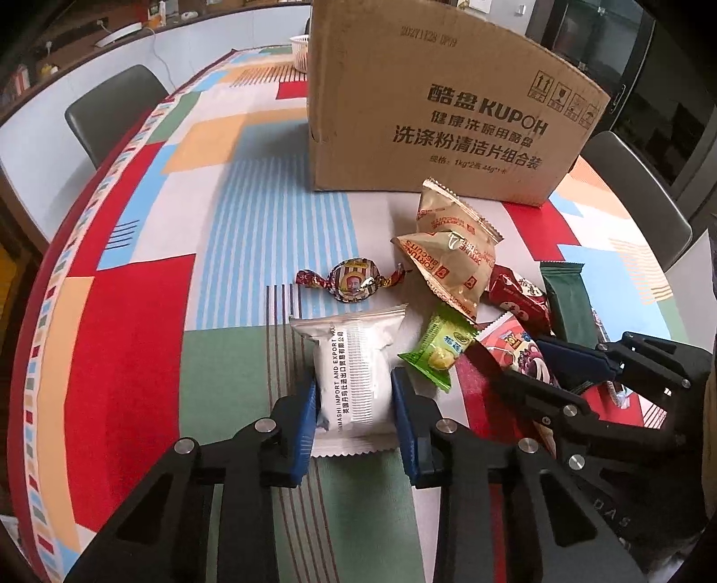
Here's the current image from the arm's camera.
Question: Distance between the round foil candy seen at (353, 282) and the patterned tablecloth seen at (134, 337) please
(a) 8.7 cm
(b) 5.5 cm
(c) 13.7 cm
(d) 3.5 cm
Answer: c

Question: Taking 20 cm as the threshold, is the patterned tablecloth seen at (134, 337) beyond it from the camera?
(a) Yes
(b) No
Answer: b

Question: Find the distance between the point at (461, 407) and the camera.
(a) 39.4 cm
(b) 13.0 cm
(c) 18.8 cm
(d) 27.2 cm
Answer: b

Question: what is the distance from camera to the brown cardboard box seen at (426, 112) minus the distance to the white pillow packet seen at (353, 372)
(a) 2.6 cm
(b) 3.7 cm
Answer: b

Question: I'd like the distance from the camera to the round foil candy seen at (353, 282).
(a) 26.7 cm
(b) 14.2 cm
Answer: b

